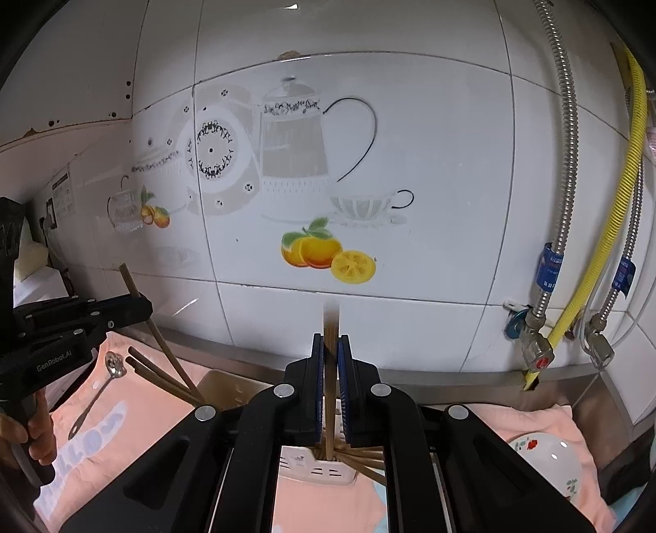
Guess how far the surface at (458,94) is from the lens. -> approx. 6.1 inches
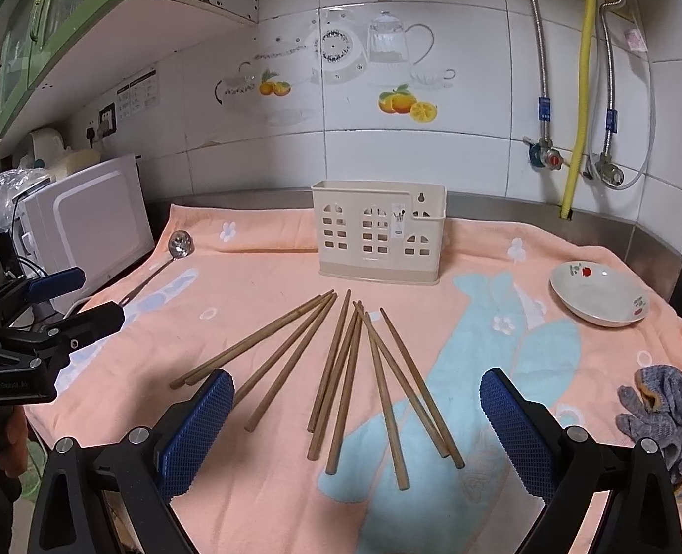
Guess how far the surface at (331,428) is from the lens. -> approx. 9.6 inches
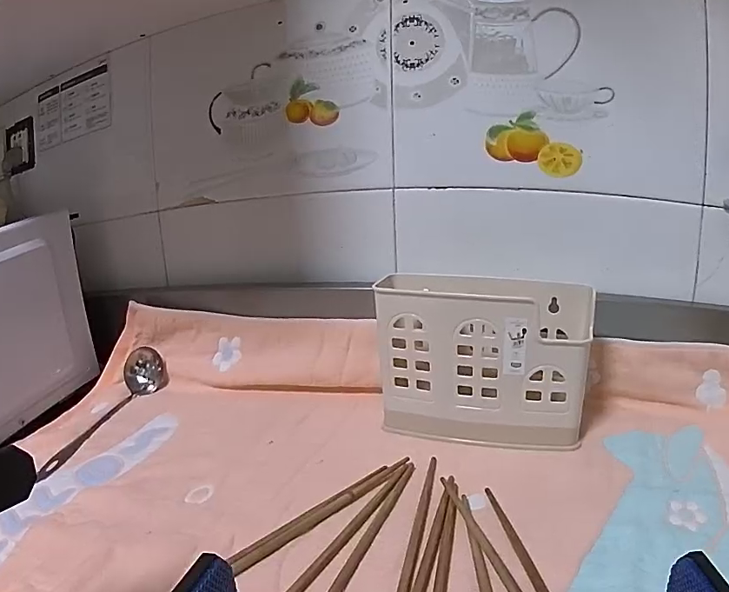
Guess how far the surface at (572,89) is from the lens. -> approx. 19.4 inches
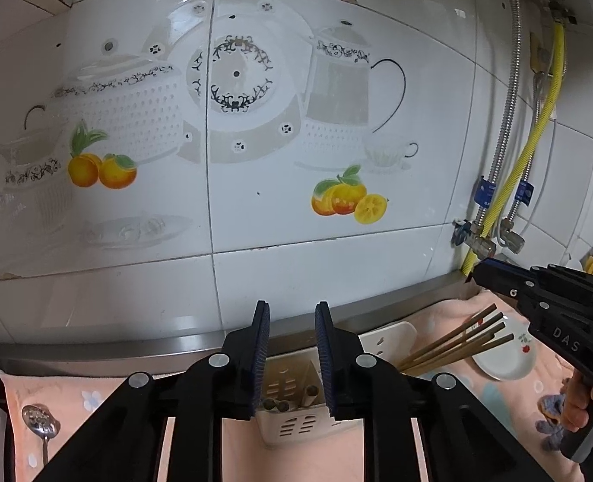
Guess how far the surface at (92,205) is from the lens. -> approx. 7.0 inches
